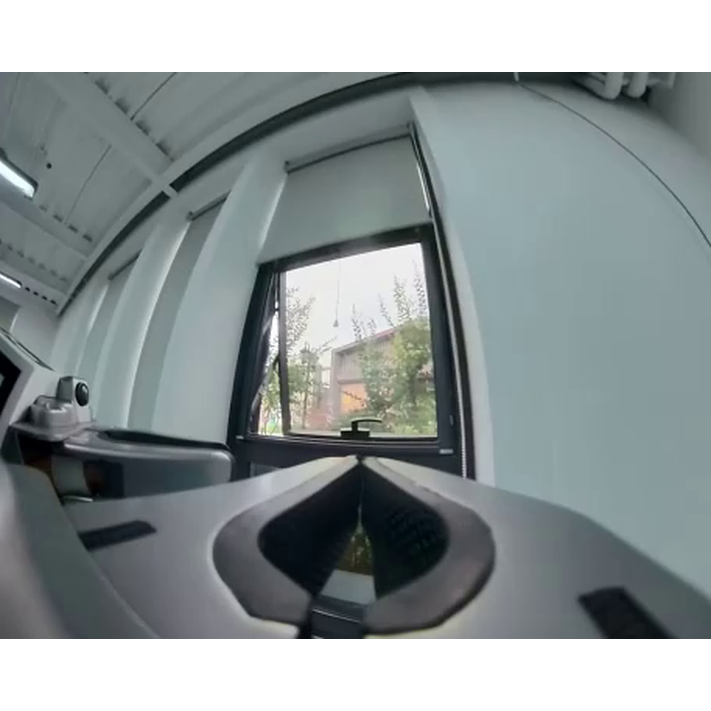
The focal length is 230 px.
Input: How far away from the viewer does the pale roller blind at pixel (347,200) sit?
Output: 88.6 cm
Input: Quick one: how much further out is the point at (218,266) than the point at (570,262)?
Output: 42.3 cm
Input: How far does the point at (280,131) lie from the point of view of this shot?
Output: 99.7 cm
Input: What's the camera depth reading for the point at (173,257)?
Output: 133.9 cm
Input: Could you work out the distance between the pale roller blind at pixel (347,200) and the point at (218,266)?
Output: 59.4 cm
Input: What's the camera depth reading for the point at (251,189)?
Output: 87.4 cm
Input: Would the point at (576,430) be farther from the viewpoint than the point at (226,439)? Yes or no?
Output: No
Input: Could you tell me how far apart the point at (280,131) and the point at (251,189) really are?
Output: 55.3 cm
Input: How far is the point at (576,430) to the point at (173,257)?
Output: 208.8 cm
